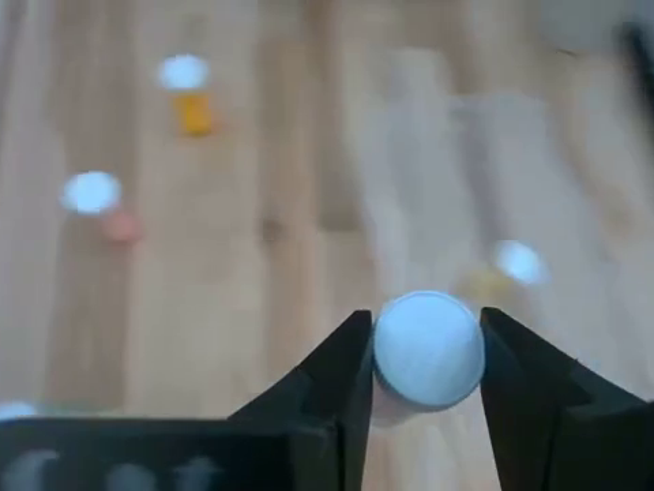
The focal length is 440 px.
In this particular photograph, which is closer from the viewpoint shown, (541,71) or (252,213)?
(252,213)

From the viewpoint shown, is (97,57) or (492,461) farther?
(97,57)

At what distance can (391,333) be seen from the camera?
9.8 centimetres

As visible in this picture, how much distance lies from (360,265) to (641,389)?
25.1cm

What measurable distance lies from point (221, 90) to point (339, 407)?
0.348 metres

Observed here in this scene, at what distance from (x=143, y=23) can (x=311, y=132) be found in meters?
0.166

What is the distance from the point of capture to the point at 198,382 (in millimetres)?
295

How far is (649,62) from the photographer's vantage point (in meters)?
0.439

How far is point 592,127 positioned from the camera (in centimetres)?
41.8

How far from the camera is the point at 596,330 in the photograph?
34.7cm

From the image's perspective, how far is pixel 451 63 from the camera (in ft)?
1.363

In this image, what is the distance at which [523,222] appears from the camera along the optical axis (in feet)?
1.215

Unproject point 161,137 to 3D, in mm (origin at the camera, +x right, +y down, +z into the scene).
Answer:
(-125, -82, 347)

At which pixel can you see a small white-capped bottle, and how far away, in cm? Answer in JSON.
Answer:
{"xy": [428, 351], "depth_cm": 9.7}

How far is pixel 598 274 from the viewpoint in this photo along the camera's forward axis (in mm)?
365

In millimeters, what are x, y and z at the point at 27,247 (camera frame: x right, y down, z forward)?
(-198, 1, 308)

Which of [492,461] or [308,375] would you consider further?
[492,461]

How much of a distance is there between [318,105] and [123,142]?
154 mm
